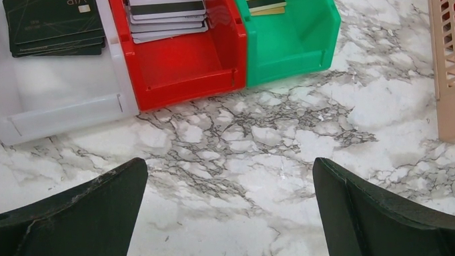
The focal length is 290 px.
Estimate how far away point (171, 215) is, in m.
0.311
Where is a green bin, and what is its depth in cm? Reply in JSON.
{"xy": [292, 37], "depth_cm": 40.3}
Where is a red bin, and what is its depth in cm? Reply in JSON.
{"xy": [188, 67], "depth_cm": 35.2}
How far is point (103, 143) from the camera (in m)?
0.310
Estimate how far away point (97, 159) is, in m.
0.304
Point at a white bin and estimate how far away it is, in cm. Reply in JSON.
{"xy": [41, 96], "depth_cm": 30.2}
